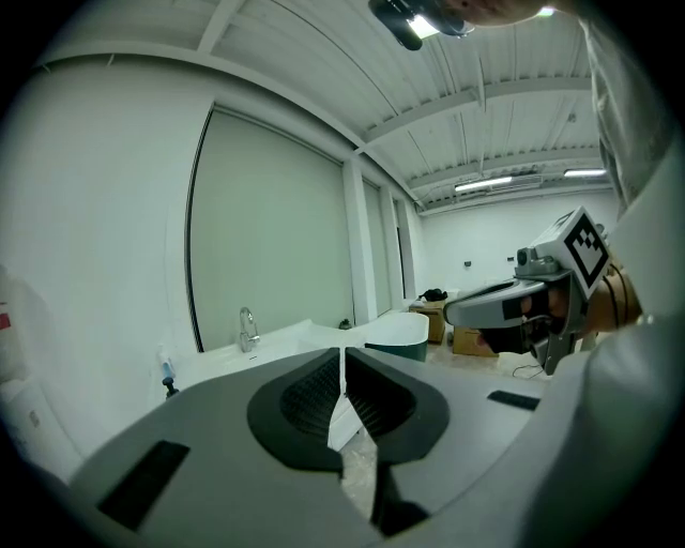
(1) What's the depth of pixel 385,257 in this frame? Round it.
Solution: 9 feet.
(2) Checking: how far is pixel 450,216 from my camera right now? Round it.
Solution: 13 feet.
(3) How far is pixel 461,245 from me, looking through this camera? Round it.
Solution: 12 feet.
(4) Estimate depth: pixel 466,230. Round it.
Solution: 12 feet.
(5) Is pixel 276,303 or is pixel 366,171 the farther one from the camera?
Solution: Pixel 366,171.
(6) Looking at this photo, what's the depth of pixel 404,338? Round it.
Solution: 5 feet.
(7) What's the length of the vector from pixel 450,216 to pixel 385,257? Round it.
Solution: 9 feet.
